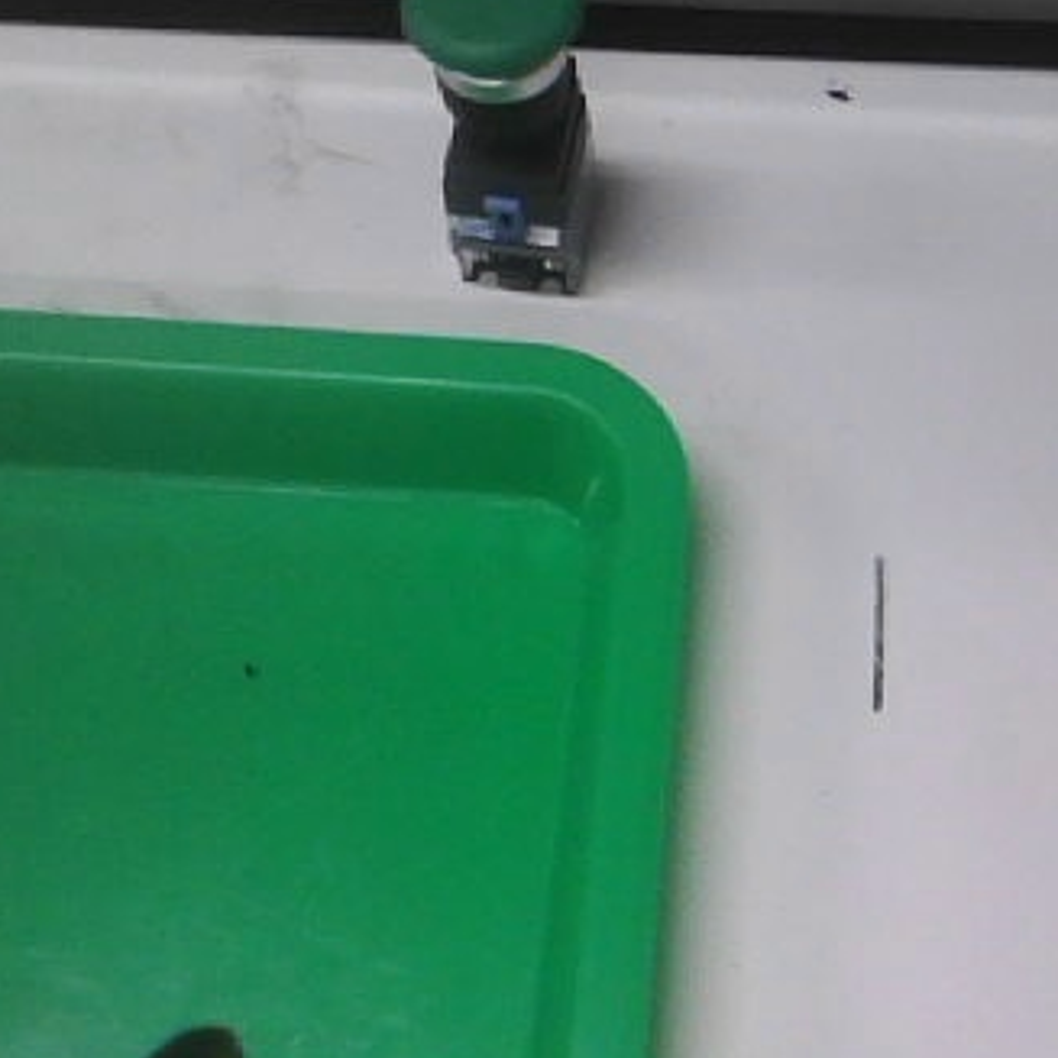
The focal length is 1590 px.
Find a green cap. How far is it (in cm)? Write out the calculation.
Position in the image: (473, 14)
Edges: (402, 17), (580, 17)
Size in the image = 580 - 402 = 178 px
Real size ~ 3.6 cm
Depth = focal length * real size / size in the image = 1590 * 3.6 / 178 = 32.2 cm
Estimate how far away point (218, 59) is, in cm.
42.0
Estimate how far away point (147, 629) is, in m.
0.349
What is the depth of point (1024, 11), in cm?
41.4
